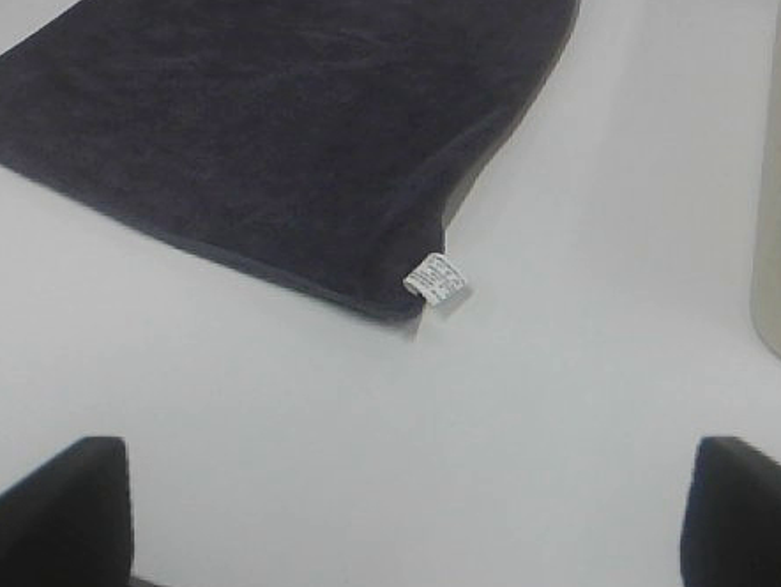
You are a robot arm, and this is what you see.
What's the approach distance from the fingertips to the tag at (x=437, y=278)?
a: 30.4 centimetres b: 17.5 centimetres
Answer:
a
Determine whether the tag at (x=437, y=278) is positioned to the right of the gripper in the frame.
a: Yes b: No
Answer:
a
